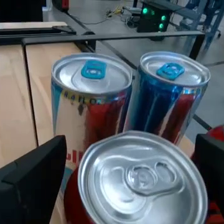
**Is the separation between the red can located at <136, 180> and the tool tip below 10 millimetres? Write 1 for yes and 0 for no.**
0

